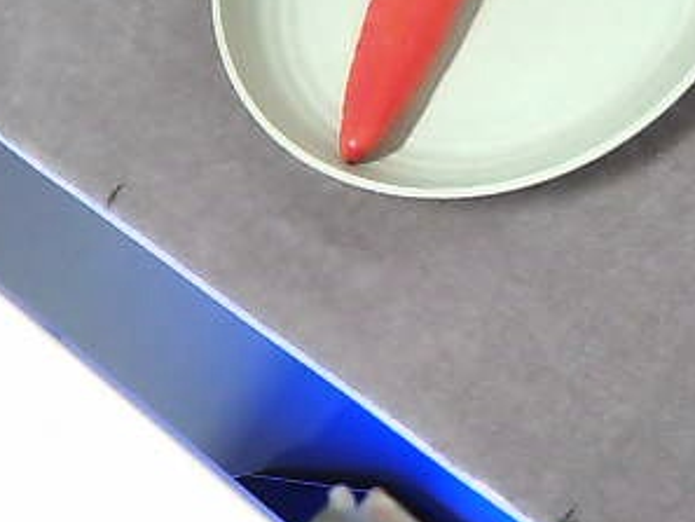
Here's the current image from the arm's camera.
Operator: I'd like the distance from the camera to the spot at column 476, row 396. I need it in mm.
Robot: approx. 357 mm
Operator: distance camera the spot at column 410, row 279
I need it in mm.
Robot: approx. 378 mm
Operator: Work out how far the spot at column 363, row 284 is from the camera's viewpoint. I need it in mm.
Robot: approx. 382 mm
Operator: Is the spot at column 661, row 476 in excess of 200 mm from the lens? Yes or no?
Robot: yes
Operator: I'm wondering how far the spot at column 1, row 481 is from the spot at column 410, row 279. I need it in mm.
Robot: approx. 174 mm
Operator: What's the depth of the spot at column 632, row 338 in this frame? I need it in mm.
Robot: approx. 348 mm
